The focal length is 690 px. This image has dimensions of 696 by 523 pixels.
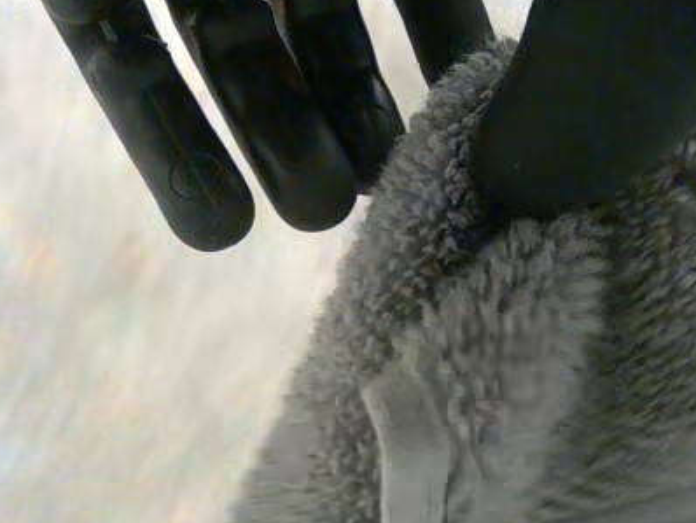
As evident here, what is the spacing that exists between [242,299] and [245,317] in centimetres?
1.4

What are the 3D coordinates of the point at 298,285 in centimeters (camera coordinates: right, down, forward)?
(-3.9, 1.9, 55.8)

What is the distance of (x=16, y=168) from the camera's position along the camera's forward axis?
535mm

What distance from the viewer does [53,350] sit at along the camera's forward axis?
1.708ft

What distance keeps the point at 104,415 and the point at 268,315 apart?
13.9cm

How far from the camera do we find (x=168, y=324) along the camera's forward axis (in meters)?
0.54

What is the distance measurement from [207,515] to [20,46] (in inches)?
15.37

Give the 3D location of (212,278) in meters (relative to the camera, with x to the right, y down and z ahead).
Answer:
(-0.105, 0.013, 0.548)

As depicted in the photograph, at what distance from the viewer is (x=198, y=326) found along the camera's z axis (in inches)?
21.29

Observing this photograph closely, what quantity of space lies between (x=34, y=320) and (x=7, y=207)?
0.09 meters

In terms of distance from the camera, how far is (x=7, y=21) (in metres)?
0.55

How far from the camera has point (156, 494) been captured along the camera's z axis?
518 millimetres

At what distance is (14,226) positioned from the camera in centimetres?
52.9

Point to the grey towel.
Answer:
[619, 424]

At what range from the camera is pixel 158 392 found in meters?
0.53
